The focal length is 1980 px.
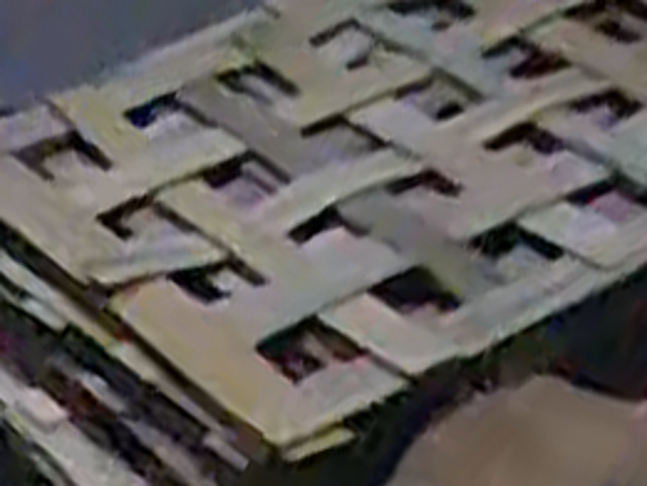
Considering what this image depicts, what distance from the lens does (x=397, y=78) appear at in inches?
34.79

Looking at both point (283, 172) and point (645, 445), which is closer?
point (645, 445)

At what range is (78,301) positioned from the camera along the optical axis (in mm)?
743

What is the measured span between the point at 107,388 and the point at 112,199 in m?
0.11

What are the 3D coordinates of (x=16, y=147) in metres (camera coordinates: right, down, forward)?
(-0.125, -0.039, 0.803)

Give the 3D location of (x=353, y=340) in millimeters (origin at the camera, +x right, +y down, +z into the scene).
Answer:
(11, 36, 733)

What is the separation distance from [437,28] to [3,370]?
0.28 m

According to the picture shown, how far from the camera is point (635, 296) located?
0.78 meters

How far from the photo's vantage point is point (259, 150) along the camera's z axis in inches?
32.70

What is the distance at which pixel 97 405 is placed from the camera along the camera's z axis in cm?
72.2

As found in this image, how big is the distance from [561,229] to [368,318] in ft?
0.34

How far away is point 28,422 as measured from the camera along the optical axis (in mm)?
731

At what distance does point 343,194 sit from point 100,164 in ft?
0.33

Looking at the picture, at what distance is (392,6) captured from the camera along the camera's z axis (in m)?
0.93

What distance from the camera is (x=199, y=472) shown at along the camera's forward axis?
697mm

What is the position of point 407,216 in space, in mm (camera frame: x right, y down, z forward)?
(33, -10, 799)

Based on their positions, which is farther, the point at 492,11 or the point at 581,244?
the point at 492,11

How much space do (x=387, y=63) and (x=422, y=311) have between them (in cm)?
18.3

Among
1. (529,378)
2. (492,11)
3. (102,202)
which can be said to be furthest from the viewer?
(492,11)

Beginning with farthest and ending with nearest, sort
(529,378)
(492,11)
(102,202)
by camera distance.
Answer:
(492,11)
(102,202)
(529,378)

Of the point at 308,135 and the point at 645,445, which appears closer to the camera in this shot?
the point at 645,445

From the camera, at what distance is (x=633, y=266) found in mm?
776

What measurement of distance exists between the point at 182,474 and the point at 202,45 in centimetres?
24.2
